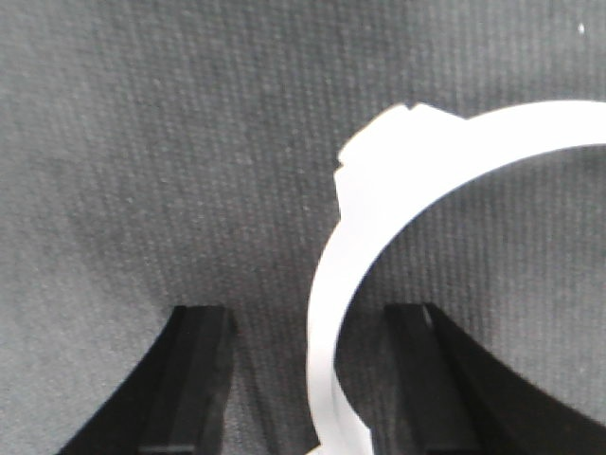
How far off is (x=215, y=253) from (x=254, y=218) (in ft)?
0.044

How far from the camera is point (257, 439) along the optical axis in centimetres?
13.7

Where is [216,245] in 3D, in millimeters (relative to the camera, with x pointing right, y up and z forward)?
(-21, -8, 116)

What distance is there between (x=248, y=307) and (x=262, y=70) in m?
0.059

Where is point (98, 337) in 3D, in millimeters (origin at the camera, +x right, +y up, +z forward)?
(-53, -33, 125)

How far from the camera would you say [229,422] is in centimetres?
13.4

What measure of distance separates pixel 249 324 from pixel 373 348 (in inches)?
1.34

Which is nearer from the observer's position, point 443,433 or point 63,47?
point 443,433

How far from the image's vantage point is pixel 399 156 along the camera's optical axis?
10.7cm

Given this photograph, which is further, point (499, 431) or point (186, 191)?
point (186, 191)

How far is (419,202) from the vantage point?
98 millimetres

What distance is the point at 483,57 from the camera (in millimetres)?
102

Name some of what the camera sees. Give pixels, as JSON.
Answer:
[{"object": "broader white curved band", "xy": [398, 181]}]

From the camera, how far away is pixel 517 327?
125 mm

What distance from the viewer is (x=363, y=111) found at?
10.7 centimetres

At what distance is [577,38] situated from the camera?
0.330 feet

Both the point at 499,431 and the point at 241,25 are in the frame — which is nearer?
the point at 499,431

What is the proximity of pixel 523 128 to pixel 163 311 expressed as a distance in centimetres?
9.6
